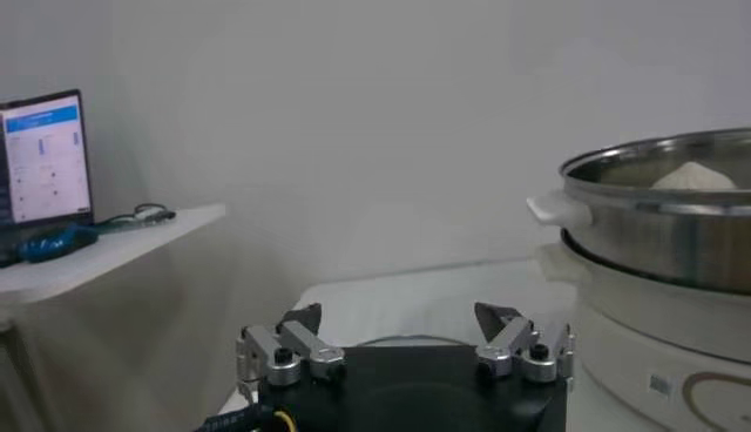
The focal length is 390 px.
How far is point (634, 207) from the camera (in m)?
0.30
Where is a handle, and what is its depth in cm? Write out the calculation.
Pixel: (556, 210)
Endpoints: (529, 209), (589, 209)
Span in pixels = 589 − 529 = 60 px
Actual span ≈ 5.3 cm
Distance from the camera = focal length × actual span / span in pixels = 390 × 5.3 / 60 = 34.5 cm
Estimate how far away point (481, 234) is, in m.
0.73
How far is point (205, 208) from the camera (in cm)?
67.9
